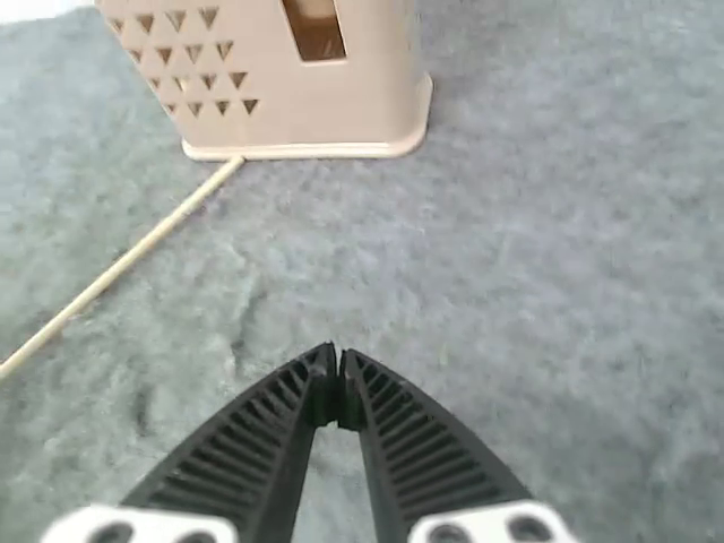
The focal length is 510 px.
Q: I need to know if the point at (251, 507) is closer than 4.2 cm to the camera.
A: no
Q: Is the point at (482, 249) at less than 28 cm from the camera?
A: yes
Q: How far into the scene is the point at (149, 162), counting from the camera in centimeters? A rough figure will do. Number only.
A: 30
